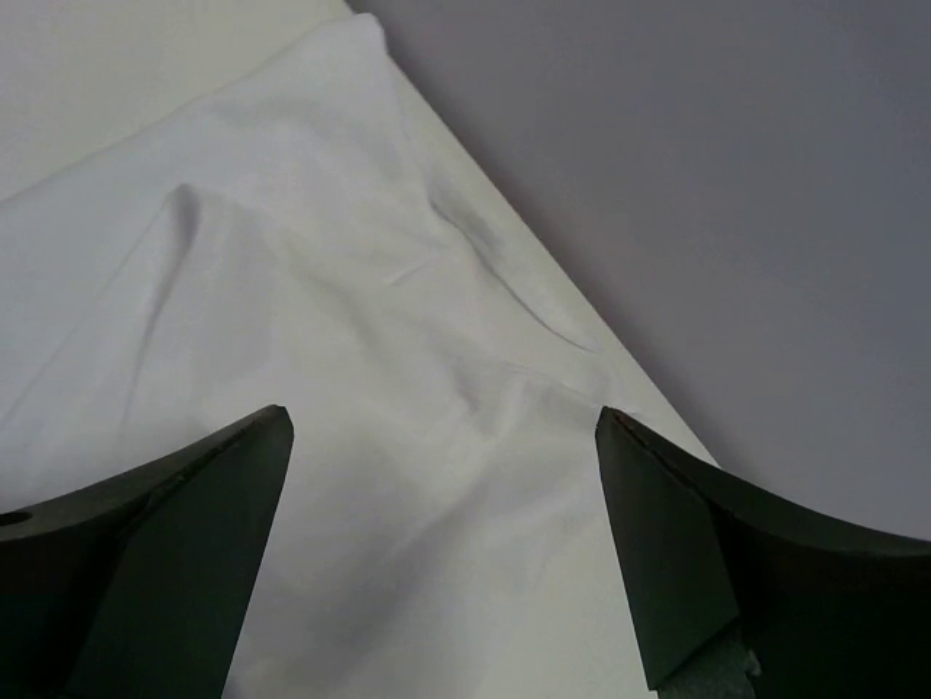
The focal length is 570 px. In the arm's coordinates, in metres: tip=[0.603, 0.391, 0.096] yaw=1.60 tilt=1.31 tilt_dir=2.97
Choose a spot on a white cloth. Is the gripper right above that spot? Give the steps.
White cloth: pixel (264, 251)
Going straight down, the gripper lands at: (329, 460)
Offset right in the image: about -0.034 m
Offset up in the image: about 0.072 m
Image right, in the arm's axes = (cos(yaw), sin(yaw)) = (cos(1.60), sin(1.60)) = (-0.029, 1.000)
Image up, in the arm's axes = (-sin(yaw), cos(yaw)) = (-1.000, -0.029)
Move = offset right * image right + offset up * image up = -0.034 * (-0.029, 1.000) + 0.072 * (-1.000, -0.029) = (-0.071, -0.036) m
Goal = tip + move = (0.603, 0.391) + (-0.071, -0.036) = (0.532, 0.355) m
Length of the move = sqrt((-0.071)^2 + (-0.036)^2) = 0.080 m
Lined up (within 0.02 m)? 0.080 >= 0.02, so no
